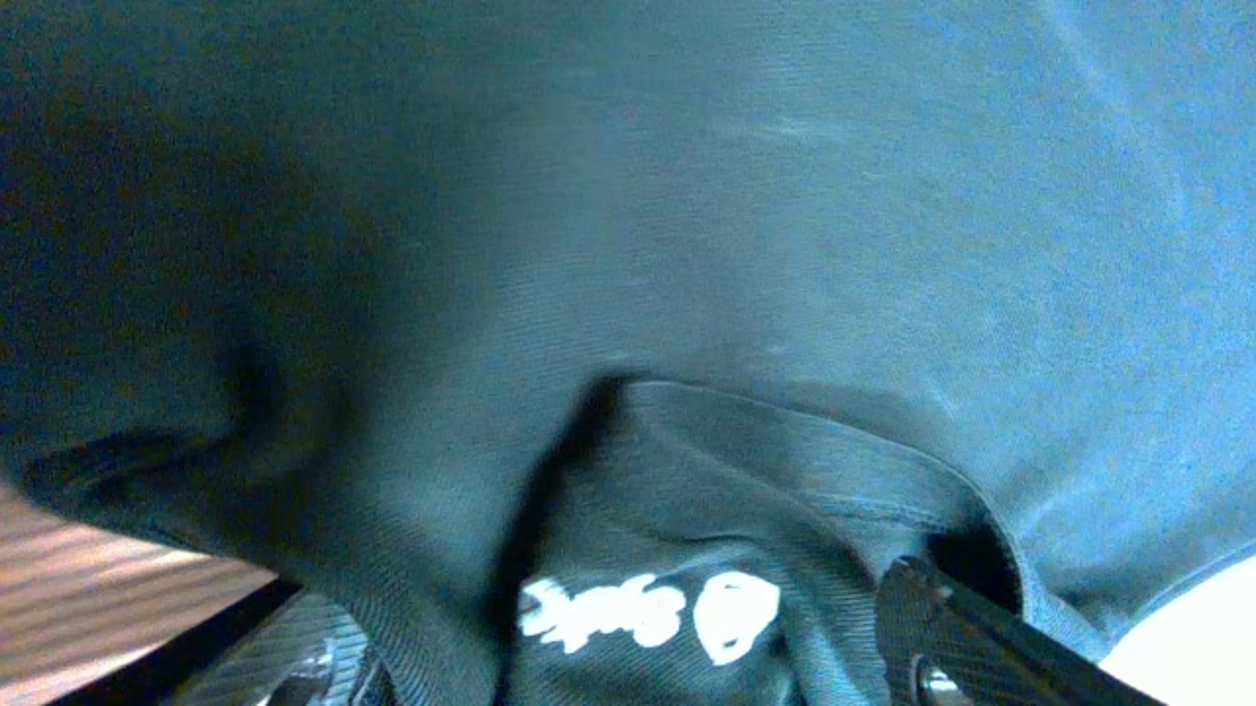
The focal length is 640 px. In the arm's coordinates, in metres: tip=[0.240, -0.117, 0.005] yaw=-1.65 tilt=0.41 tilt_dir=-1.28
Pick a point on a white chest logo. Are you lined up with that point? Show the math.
White chest logo: pixel (738, 601)
Spot straight below the gripper: (610, 558)
Offset right in the image ≈ 0.024 m
Offset up in the image ≈ -0.014 m
Image right, in the arm's axes = (cos(yaw), sin(yaw)) = (cos(-1.65), sin(-1.65)) = (-0.079, -0.997)
Image up, in the arm's axes = (-sin(yaw), cos(yaw)) = (0.997, -0.079)
Move = offset right × image right + offset up × image up = 0.024 × (-0.079, -0.997) + (-0.014) × (0.997, -0.079) = (-0.016, -0.023) m
New position = tip + move = (0.240, -0.117) + (-0.016, -0.023) = (0.224, -0.140) m
Length of the move = √((-0.016)² + (-0.023)²) = 0.028 m
Lined up (within 0.02 m)? 0.028 ≥ 0.02, so no
